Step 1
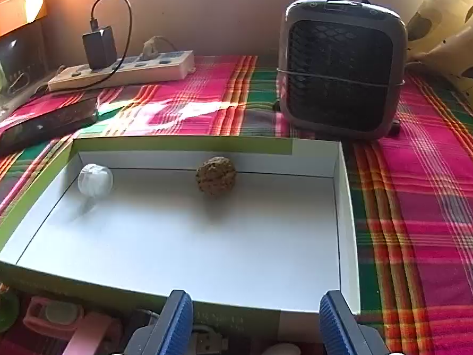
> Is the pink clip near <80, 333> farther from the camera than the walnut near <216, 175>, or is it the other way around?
walnut
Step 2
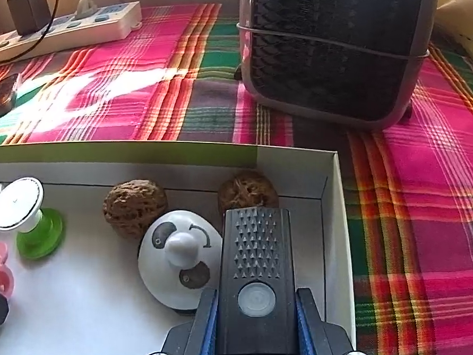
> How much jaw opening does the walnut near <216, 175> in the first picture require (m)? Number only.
0.031
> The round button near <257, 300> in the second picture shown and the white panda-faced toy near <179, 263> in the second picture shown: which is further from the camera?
white panda-faced toy
